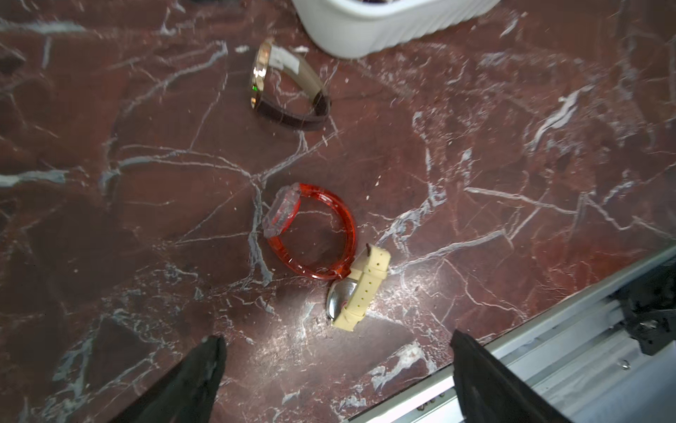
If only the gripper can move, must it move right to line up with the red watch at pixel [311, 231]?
Nope.
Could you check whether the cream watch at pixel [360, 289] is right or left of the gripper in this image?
Right.
